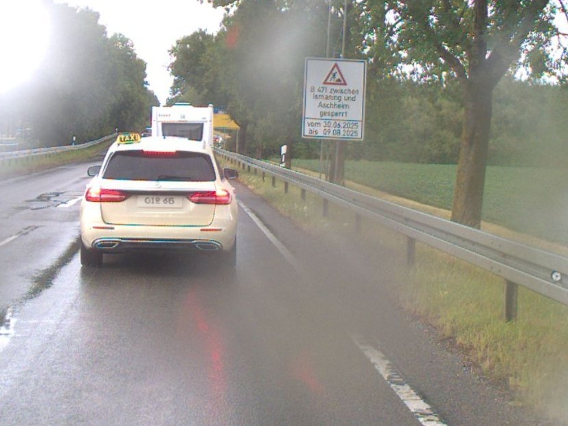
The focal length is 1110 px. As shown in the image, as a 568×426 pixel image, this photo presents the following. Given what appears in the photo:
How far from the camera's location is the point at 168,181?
1210 centimetres

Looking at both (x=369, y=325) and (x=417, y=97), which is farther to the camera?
(x=417, y=97)

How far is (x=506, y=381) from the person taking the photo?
25.2 ft

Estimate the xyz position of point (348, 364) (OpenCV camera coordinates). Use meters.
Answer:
(0.44, 0.98, 7.72)

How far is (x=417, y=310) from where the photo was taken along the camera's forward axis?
9.94m

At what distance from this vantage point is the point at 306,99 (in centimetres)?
3596

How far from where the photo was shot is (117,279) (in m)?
11.9

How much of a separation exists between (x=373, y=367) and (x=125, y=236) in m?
5.00

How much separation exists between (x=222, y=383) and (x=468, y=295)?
10.1 ft

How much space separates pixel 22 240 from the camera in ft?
53.0

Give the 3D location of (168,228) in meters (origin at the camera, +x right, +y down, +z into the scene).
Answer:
(-1.26, 0.16, 12.05)

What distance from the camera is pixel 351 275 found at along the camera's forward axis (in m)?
12.6

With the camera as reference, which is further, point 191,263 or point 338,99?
point 338,99

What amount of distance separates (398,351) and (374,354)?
0.27 meters

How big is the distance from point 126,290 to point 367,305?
2.48 m

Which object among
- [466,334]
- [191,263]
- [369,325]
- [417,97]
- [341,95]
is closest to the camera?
[466,334]

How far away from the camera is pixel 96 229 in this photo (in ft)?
39.4

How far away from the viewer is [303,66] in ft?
117

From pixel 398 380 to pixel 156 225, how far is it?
5.37 meters

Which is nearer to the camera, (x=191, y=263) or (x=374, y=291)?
(x=374, y=291)

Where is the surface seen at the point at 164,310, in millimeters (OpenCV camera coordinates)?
(-1063, 819, 9878)

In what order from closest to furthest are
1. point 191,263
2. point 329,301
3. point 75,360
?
1. point 75,360
2. point 329,301
3. point 191,263

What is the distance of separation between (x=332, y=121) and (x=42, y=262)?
23.4 metres
